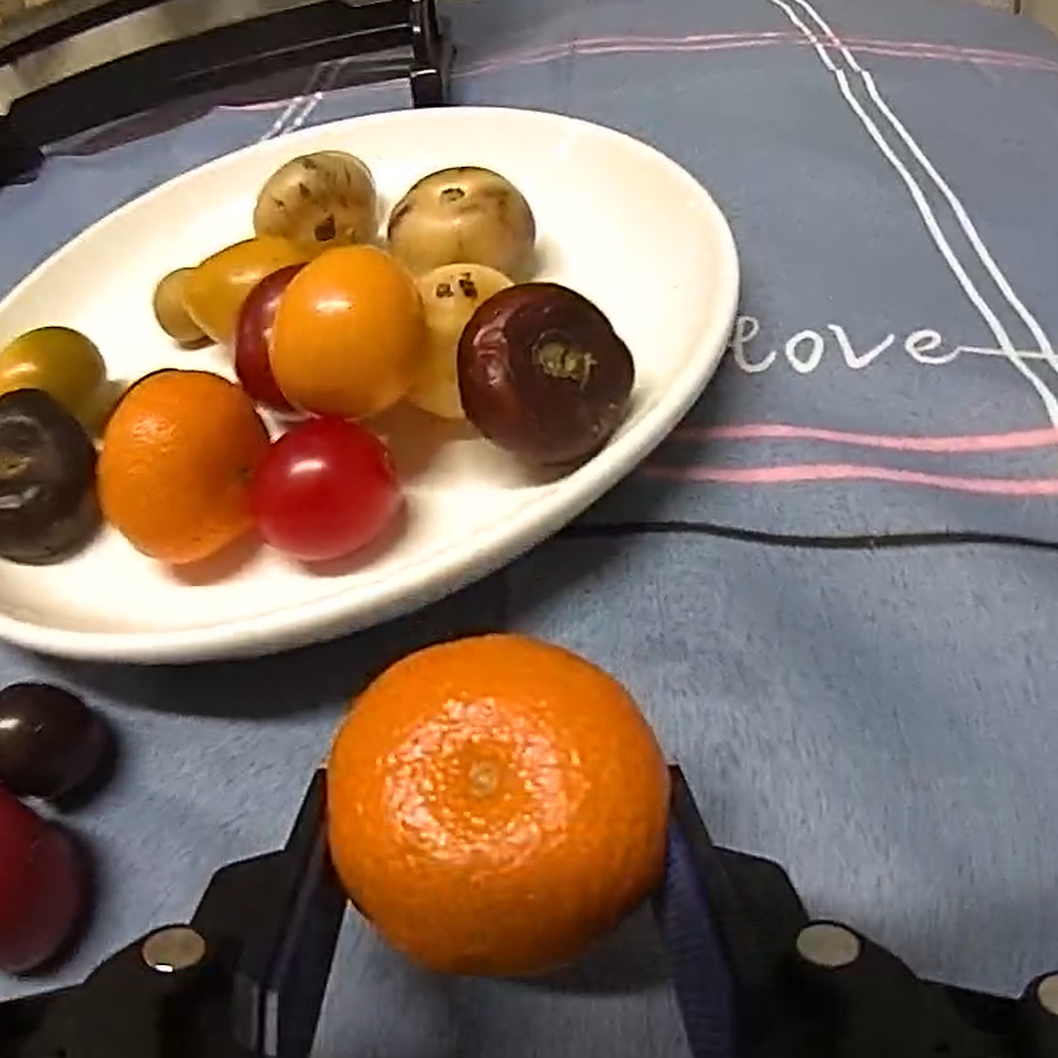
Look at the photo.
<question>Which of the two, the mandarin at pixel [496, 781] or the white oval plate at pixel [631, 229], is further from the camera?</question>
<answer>The more distant is the white oval plate.</answer>
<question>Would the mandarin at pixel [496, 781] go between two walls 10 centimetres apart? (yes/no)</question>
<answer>Yes.</answer>
